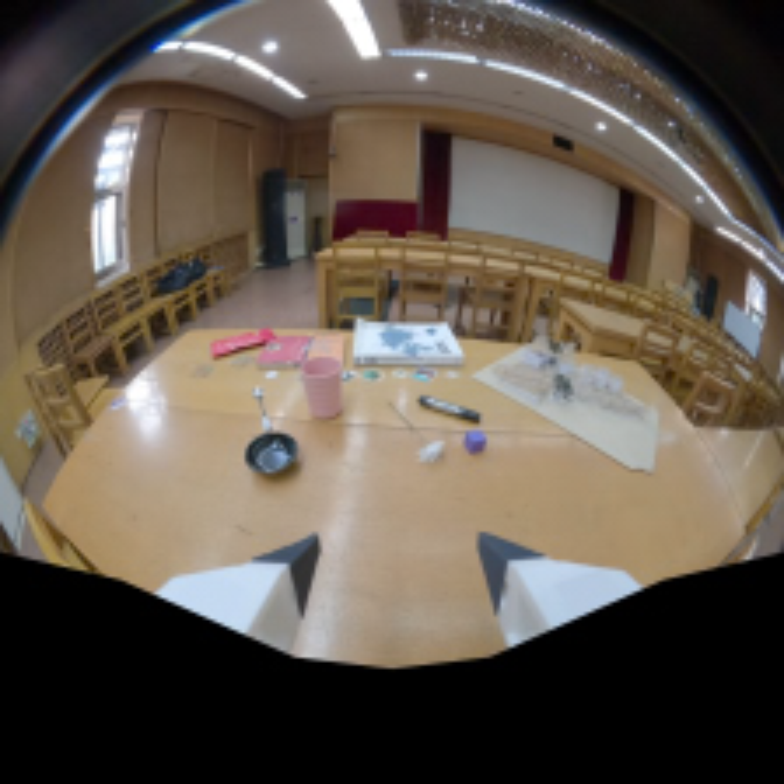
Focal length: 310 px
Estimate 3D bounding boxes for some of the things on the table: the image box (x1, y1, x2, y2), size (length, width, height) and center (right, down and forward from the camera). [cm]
1. purple cube: [466, 430, 486, 455], [3.8, 2.2, 2.7], [14.7, 9.4, 52.8] cm

